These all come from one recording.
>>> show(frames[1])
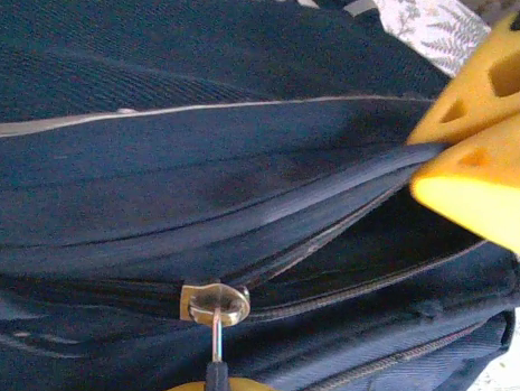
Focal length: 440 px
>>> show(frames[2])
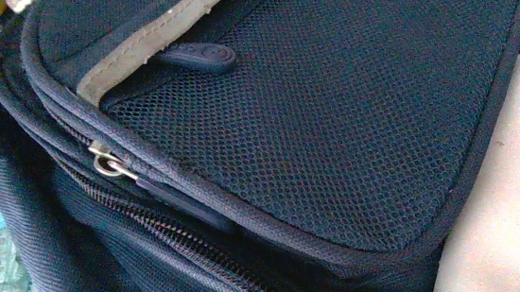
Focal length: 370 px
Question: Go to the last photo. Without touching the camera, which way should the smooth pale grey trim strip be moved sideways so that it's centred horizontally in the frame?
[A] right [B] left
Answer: A

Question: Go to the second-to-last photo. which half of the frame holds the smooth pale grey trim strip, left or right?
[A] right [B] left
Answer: A

